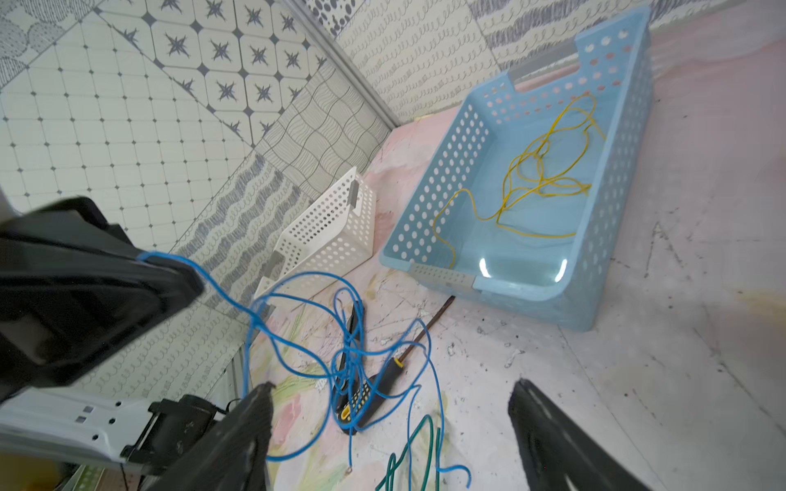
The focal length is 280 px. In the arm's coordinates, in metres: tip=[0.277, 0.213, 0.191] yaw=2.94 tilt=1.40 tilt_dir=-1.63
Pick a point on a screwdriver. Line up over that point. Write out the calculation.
Screwdriver: pixel (391, 370)
Spot straight below the gripper: below the image
Gap right in the image ~ -0.131 m
Gap up in the image ~ 0.114 m
Image right, in the arm's axes = (cos(yaw), sin(yaw)) = (cos(2.94), sin(2.94)) = (-0.980, 0.200)
Image up, in the arm's axes = (-sin(yaw), cos(yaw)) = (-0.200, -0.980)
Move = gap right * image right + gap up * image up = -0.131 * (-0.980, 0.200) + 0.114 * (-0.200, -0.980) = (0.106, -0.138) m
New position = tip + move = (0.277, 0.213) + (0.106, -0.138) = (0.383, 0.075) m
Distance to move = sqrt(0.106**2 + (-0.138)**2) = 0.174 m
Lined up before moving (within 0.02 m)? 0.174 >= 0.02, so no
